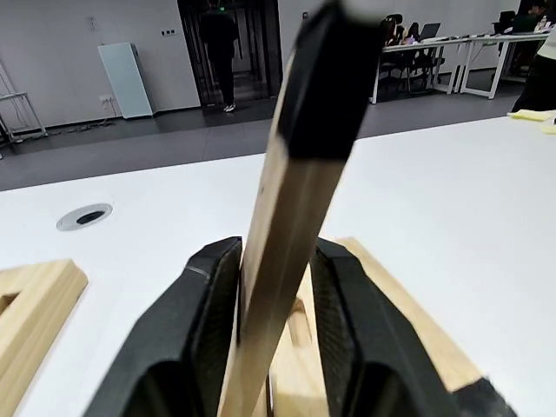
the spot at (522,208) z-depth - 0.247m
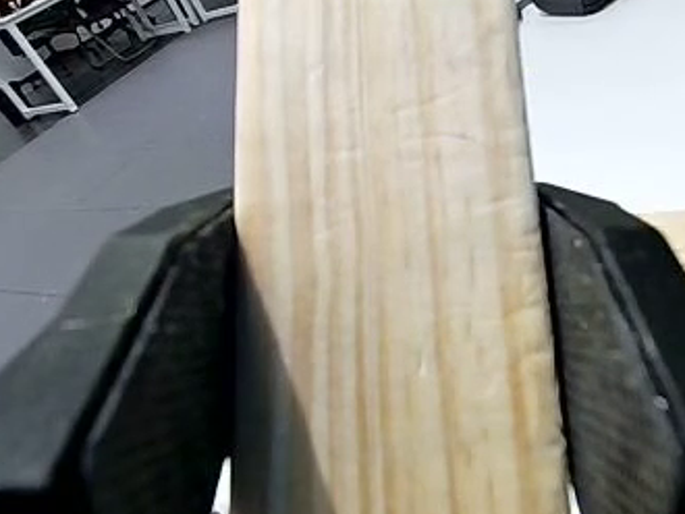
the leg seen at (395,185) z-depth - 0.081m
